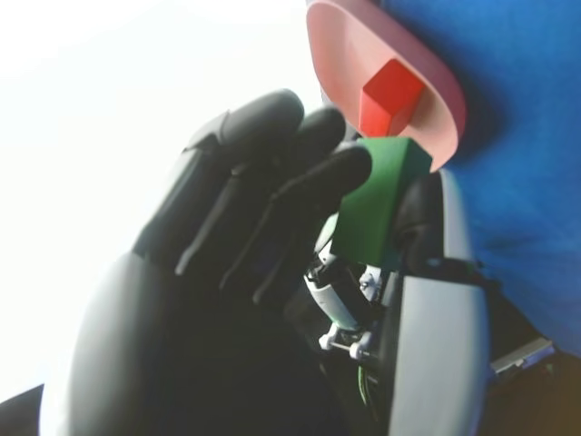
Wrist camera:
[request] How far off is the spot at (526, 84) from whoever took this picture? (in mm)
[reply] 149mm
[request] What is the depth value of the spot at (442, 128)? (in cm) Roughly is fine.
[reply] 23cm
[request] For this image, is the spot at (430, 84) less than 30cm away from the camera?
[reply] yes
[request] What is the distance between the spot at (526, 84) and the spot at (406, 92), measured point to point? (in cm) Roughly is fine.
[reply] 8cm
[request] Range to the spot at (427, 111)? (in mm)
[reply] 241mm
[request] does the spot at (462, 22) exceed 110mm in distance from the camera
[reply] yes
